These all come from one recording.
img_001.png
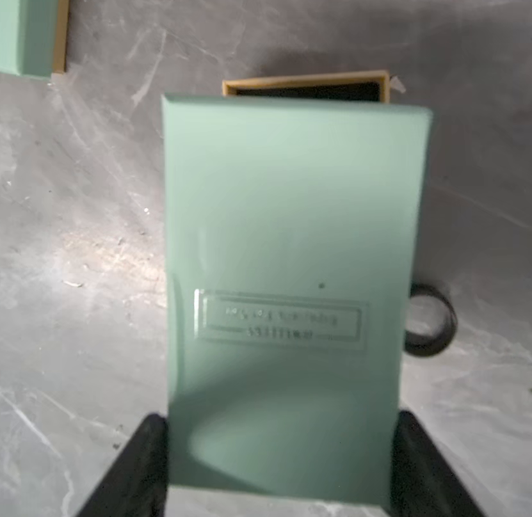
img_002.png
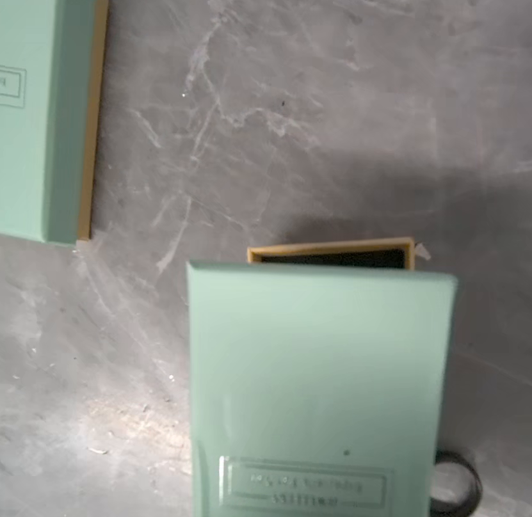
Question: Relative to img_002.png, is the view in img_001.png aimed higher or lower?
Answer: lower

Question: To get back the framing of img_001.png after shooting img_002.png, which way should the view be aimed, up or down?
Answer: down

